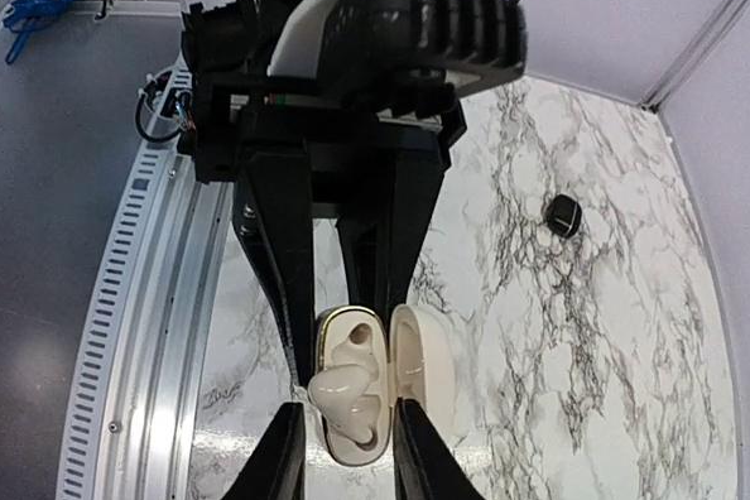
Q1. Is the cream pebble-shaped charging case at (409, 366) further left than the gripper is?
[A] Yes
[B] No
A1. B

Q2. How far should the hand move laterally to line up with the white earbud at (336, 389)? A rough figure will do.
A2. left by 4 mm

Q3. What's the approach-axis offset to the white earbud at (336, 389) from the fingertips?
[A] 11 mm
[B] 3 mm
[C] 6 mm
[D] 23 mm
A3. D

